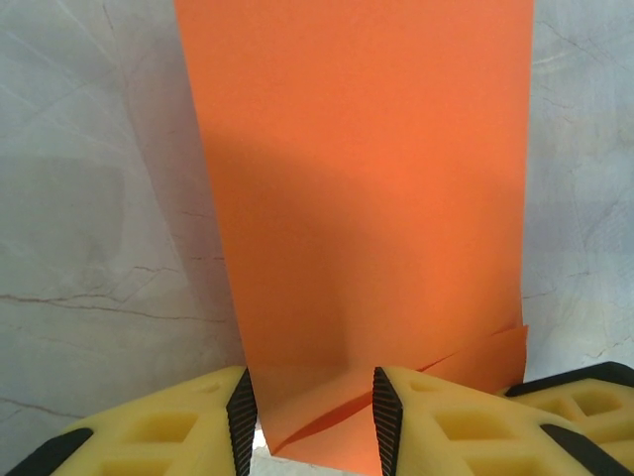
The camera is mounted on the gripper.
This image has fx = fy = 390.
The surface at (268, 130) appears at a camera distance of 93 millimetres.
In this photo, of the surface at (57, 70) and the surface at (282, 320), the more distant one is the surface at (282, 320).
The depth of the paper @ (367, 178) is 110 millimetres.
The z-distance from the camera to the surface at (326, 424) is 110 millimetres.
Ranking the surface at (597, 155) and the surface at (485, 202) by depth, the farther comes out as the surface at (597, 155).
